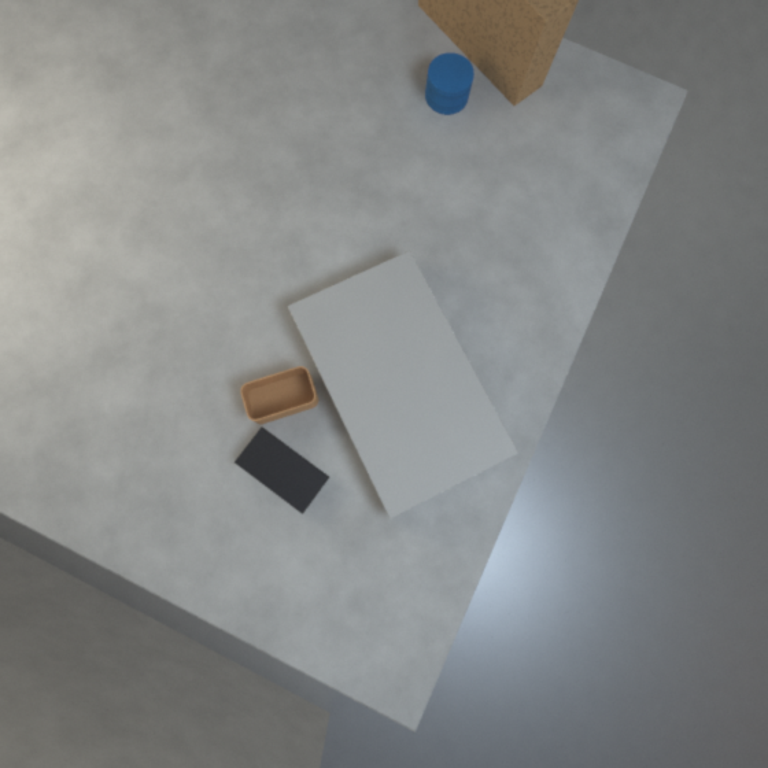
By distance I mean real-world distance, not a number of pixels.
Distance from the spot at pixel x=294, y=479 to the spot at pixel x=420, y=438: 5.2 inches
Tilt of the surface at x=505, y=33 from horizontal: 90°
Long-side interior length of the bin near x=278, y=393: 2.7 inches
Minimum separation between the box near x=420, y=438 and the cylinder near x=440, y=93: 7.6 inches
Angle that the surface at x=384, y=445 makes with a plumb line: 90°
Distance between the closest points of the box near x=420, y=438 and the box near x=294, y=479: 1.4 inches
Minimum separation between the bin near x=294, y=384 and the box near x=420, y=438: 0.4 inches
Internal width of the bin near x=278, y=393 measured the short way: 1.5 inches
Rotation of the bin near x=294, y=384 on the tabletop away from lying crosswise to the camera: 18°
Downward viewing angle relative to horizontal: 79°
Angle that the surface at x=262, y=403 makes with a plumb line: 90°
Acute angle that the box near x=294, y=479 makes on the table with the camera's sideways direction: 36°
